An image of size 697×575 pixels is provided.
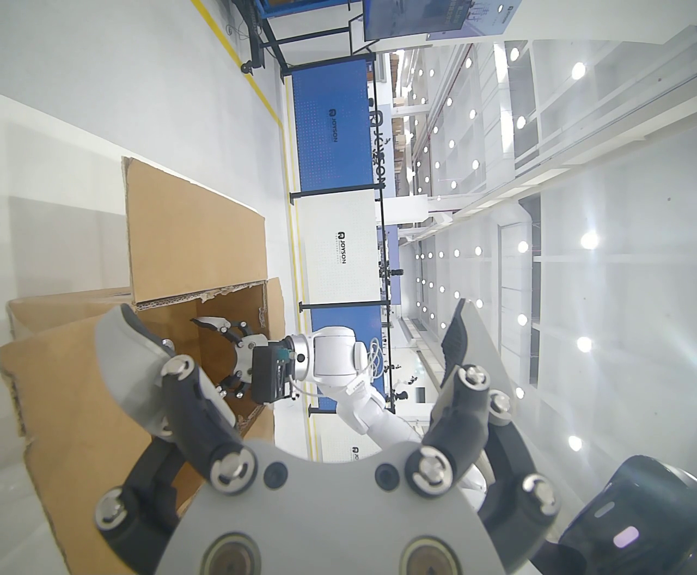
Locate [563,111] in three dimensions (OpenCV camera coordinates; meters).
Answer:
(3.280, -2.562, 3.411)

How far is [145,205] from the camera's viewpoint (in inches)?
8.04

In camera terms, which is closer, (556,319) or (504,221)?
(556,319)

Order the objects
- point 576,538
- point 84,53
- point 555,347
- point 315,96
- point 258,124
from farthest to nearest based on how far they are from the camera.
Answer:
point 555,347, point 315,96, point 258,124, point 84,53, point 576,538

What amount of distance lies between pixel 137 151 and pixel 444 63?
6.66 m

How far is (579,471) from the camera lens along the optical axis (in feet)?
12.03

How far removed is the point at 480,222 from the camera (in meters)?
5.60

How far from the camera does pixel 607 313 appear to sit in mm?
3296

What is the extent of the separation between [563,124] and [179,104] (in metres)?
4.82

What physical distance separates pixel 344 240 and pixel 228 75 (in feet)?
6.13

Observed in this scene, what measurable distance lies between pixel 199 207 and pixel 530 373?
5964 millimetres

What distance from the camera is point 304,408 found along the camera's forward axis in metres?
3.49

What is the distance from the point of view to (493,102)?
4457 millimetres

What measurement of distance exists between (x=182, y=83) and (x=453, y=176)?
6211 millimetres

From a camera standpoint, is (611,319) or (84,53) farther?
(611,319)

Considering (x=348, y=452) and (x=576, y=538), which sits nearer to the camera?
(x=576, y=538)

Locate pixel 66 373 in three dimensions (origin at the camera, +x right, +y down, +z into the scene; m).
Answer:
(-0.226, 0.069, 0.206)

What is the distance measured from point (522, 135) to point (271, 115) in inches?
165.97

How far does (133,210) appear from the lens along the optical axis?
19.3 centimetres

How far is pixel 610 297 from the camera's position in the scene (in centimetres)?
325.9

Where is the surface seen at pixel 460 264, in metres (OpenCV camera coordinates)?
(3.171, -0.693, 6.448)

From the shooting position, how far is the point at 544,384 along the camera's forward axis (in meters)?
4.36

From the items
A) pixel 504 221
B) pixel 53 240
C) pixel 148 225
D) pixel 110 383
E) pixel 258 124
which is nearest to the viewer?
pixel 110 383
